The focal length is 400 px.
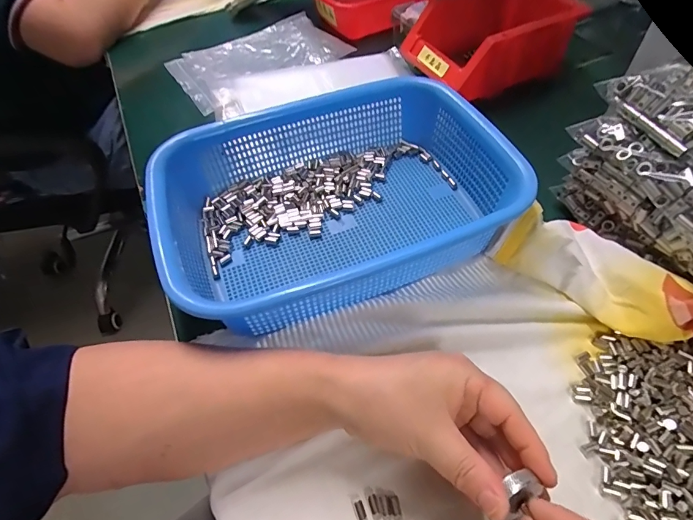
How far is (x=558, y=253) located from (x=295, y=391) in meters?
0.230

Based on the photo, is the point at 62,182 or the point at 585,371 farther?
the point at 62,182

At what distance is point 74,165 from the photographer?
2.646 feet

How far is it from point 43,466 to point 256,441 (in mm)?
110

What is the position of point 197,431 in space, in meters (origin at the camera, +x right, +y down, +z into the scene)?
(-0.087, 0.101, 0.239)

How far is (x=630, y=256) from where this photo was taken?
0.986 ft

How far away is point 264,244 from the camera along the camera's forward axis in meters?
0.364

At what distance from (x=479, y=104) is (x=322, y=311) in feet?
1.135

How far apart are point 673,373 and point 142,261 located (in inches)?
51.00

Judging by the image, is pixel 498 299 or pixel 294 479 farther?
pixel 498 299

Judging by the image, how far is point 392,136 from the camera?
433 mm

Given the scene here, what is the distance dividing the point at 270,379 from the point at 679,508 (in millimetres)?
256

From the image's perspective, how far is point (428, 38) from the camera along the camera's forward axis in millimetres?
510

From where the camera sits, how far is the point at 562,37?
446mm

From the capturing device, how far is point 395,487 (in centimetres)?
25.4

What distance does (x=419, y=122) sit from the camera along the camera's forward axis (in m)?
0.420

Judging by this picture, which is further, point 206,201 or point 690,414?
point 206,201

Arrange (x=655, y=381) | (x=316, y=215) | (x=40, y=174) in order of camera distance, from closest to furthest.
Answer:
1. (x=655, y=381)
2. (x=316, y=215)
3. (x=40, y=174)

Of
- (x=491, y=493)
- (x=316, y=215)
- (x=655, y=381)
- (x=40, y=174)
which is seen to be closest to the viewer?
(x=491, y=493)

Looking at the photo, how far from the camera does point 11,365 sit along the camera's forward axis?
243 mm

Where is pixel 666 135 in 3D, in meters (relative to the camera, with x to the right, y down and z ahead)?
(0.225, -0.088, 0.269)

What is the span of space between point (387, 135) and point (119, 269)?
112.8 centimetres

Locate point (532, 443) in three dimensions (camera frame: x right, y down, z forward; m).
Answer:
(0.100, 0.099, 0.209)
